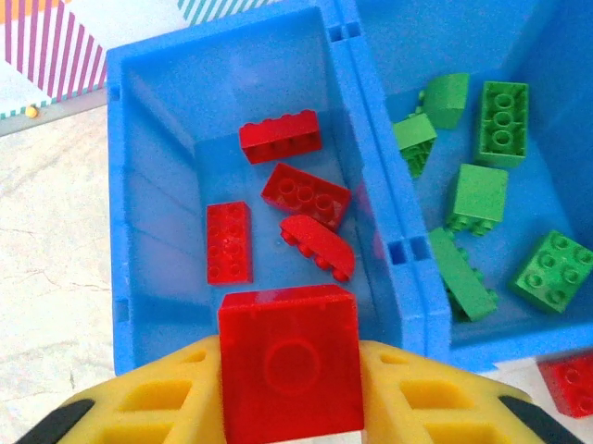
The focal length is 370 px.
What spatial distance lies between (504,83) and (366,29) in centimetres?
12.3

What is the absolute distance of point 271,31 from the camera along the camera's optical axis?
0.23 metres

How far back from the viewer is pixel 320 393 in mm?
78

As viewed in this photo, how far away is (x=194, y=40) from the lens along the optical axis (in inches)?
9.11

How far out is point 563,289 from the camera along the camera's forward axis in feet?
0.77

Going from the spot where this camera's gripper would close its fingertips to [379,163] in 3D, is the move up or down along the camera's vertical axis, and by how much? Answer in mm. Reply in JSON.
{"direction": "up", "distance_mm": 67}

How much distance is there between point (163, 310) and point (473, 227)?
22.1 centimetres

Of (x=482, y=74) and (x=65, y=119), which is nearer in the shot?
(x=482, y=74)

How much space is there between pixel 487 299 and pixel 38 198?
400 mm

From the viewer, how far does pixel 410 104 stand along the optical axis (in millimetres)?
313

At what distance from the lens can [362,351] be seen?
0.08 meters

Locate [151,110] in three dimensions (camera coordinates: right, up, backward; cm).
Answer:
(-10.1, 8.2, -26.2)

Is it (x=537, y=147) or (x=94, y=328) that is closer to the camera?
(x=537, y=147)

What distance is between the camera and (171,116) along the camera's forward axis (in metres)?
0.29

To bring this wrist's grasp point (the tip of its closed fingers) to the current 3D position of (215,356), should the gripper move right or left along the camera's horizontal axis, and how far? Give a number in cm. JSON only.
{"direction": "left", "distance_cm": 1.8}

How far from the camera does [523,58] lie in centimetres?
28.0

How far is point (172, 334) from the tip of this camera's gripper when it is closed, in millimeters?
151

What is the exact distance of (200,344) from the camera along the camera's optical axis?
8.6 centimetres

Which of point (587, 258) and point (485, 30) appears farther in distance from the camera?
point (485, 30)

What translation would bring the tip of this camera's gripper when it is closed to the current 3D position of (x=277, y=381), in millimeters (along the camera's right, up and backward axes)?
(-4, 1, 15)

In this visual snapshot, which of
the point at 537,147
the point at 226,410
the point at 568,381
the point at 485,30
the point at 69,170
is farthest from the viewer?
the point at 69,170

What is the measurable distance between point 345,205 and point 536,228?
0.14 meters

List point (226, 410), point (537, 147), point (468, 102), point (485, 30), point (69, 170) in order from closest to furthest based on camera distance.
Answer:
point (226, 410) < point (485, 30) < point (537, 147) < point (468, 102) < point (69, 170)

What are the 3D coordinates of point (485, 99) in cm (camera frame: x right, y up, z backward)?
(15.2, 9.8, -28.4)

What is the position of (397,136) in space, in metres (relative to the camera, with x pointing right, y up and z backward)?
(0.070, 0.058, -0.241)

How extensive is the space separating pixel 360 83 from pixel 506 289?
0.18 metres

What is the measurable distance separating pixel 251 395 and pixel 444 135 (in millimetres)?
284
